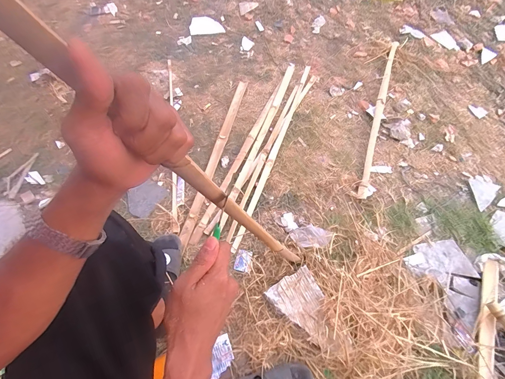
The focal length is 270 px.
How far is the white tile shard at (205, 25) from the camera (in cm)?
131.3
